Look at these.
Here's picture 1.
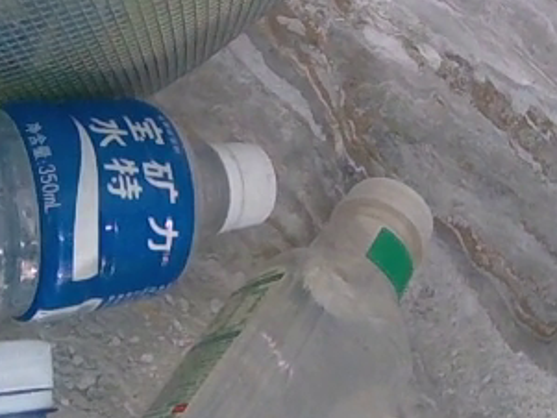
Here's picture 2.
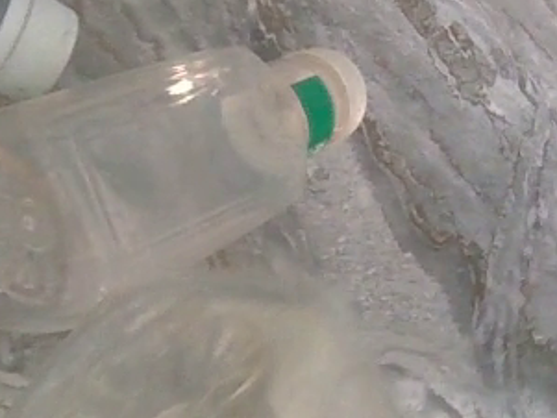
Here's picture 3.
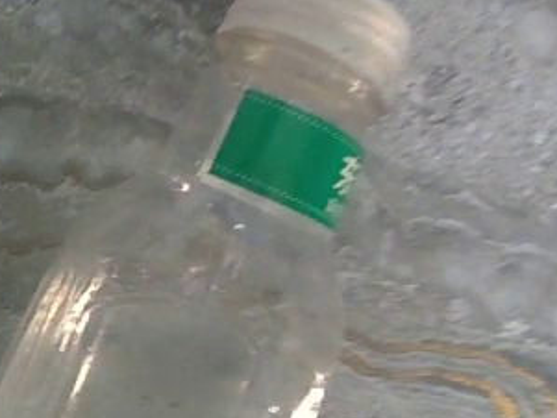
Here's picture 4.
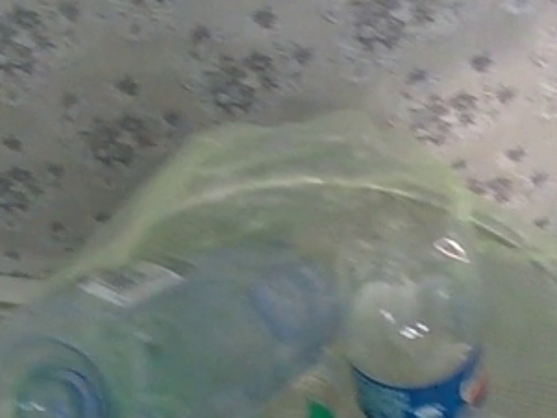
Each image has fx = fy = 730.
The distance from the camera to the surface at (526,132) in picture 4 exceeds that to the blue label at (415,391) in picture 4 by 13 cm.
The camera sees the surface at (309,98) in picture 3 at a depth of 14 cm.
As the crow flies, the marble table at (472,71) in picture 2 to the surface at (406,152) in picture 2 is 9 cm.
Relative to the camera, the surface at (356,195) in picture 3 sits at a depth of 18 cm.
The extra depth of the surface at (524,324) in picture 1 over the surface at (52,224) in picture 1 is 19 cm.
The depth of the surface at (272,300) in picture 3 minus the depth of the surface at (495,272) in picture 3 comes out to -4 cm.
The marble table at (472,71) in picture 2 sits 43 cm from the camera.
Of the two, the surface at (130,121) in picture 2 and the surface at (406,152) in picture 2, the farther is the surface at (406,152) in picture 2.
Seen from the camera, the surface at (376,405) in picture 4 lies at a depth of 30 cm.
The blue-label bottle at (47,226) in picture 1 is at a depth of 18 cm.
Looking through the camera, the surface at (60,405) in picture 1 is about 23 cm away.
